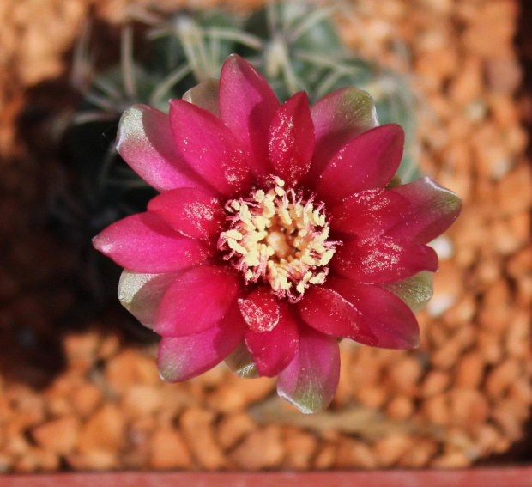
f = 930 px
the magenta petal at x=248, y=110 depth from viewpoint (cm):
11
